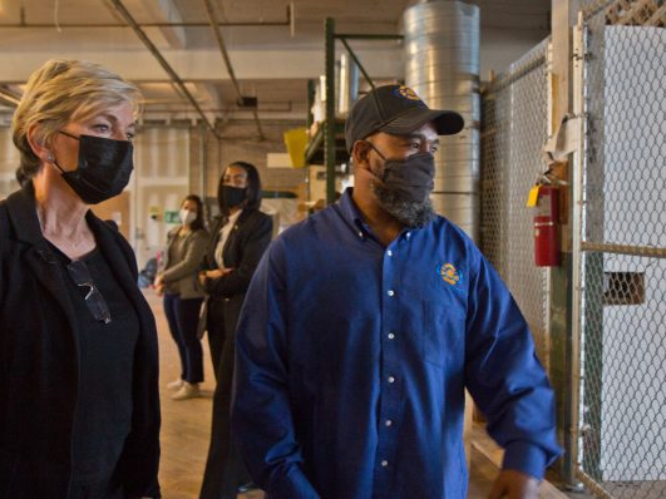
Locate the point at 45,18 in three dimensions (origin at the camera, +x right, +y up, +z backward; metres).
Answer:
(-4.07, 3.28, -9.11)

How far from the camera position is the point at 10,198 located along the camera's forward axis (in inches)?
54.2

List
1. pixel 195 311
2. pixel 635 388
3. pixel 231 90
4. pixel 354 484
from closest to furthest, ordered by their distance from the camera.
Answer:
pixel 354 484
pixel 635 388
pixel 195 311
pixel 231 90

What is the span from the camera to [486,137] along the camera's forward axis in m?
4.30

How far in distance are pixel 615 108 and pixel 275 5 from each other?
6496mm

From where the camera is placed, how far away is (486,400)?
153 centimetres

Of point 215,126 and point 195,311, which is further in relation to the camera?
point 215,126

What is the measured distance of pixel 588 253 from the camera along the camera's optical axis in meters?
3.03

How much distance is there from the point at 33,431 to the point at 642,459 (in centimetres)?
279

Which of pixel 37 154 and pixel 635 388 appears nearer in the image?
pixel 37 154

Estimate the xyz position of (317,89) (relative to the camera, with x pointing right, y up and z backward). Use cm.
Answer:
(-16, 172, -699)

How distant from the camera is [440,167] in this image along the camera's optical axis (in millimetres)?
4162

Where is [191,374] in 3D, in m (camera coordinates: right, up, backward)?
(-1.28, -1.13, -5.83)

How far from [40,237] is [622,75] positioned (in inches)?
108

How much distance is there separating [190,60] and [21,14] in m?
2.28

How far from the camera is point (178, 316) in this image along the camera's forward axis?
18.8ft

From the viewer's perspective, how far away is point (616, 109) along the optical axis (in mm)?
3090

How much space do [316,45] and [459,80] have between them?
5.99 m

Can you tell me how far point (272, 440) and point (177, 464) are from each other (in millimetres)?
3010

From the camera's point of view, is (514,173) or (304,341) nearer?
(304,341)

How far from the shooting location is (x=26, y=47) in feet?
31.2

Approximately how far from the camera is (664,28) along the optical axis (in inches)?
121

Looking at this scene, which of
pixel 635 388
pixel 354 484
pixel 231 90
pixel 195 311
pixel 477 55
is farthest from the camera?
pixel 231 90
